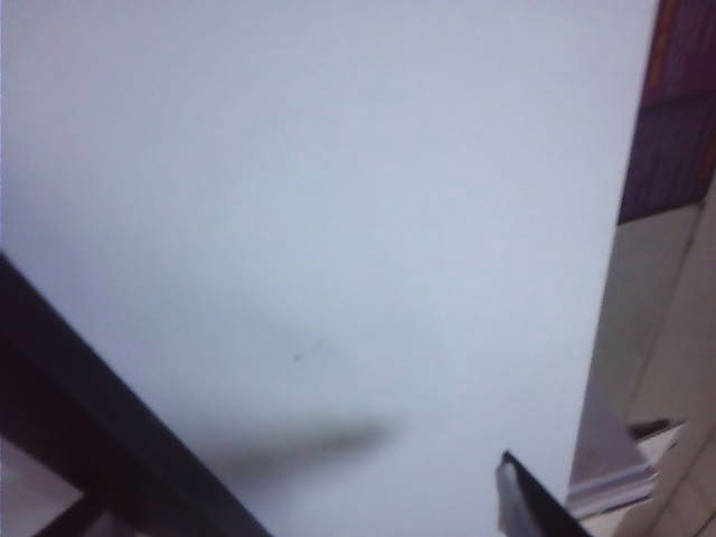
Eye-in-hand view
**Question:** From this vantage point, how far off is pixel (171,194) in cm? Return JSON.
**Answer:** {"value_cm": 7.4}

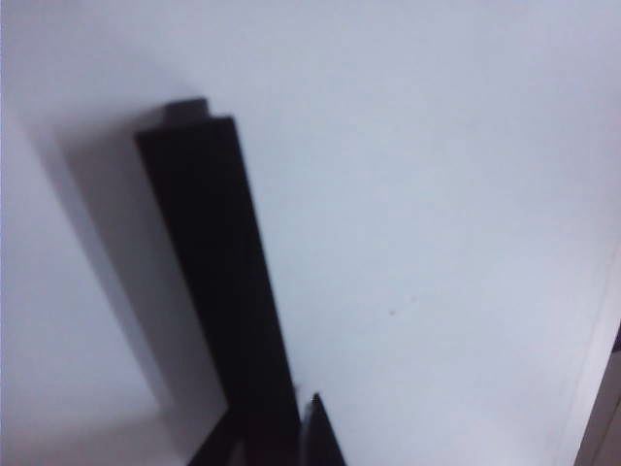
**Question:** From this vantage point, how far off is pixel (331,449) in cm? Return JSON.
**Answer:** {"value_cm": 7.9}

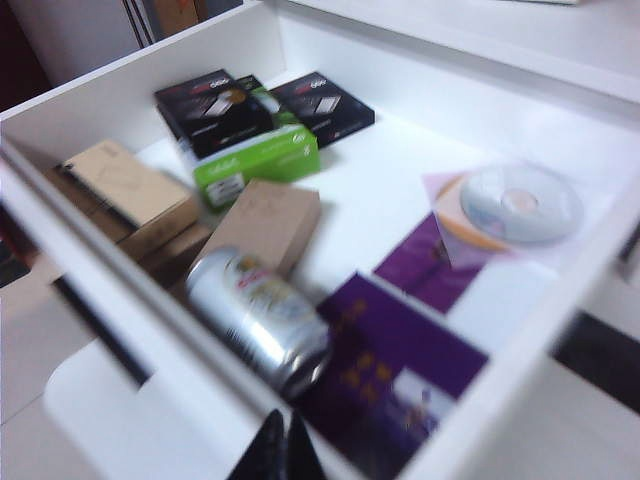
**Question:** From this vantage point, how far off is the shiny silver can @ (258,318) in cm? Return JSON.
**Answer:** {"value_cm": 32.5}

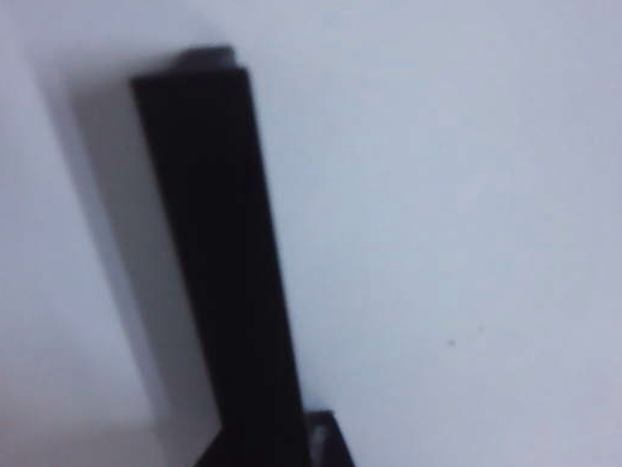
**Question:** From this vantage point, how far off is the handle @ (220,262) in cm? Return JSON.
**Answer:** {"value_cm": 7.6}

